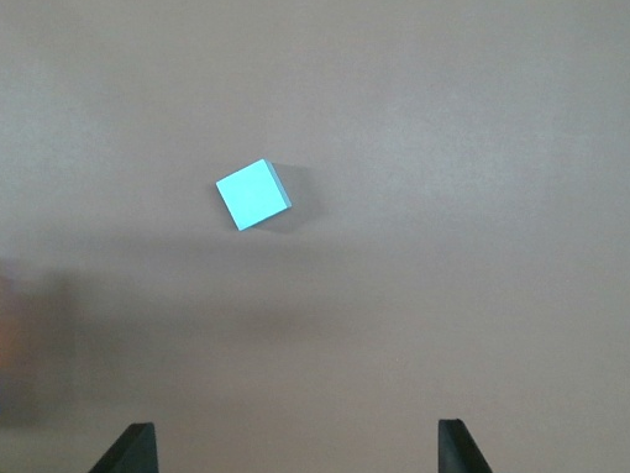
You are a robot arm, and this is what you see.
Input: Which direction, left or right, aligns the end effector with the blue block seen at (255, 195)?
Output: left
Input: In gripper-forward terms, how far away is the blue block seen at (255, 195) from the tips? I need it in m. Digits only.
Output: 0.366
